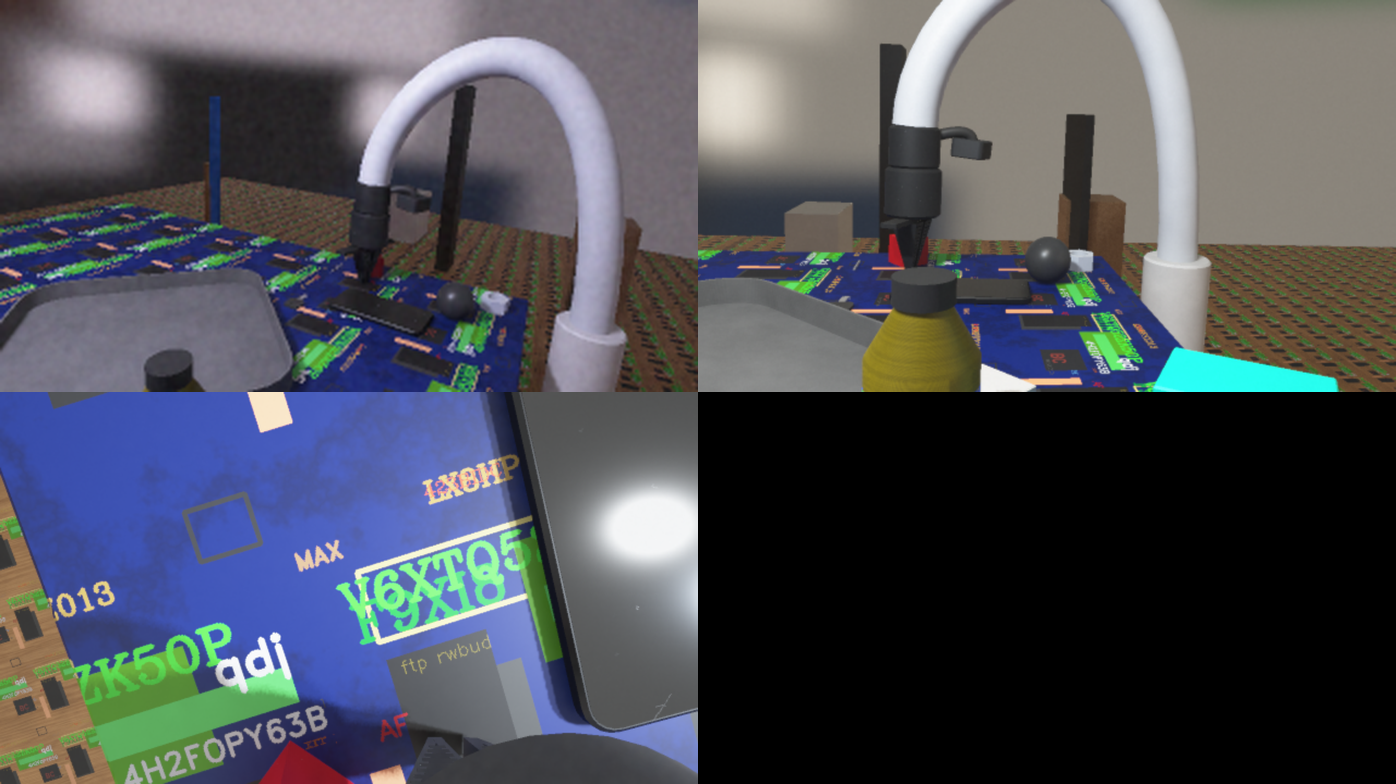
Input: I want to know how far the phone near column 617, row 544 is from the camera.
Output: 13.7 centimetres, roughly.
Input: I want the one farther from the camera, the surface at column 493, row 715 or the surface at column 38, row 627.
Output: The surface at column 38, row 627 is the farther one.
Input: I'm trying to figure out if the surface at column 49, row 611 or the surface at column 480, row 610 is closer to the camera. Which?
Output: That's the surface at column 480, row 610.
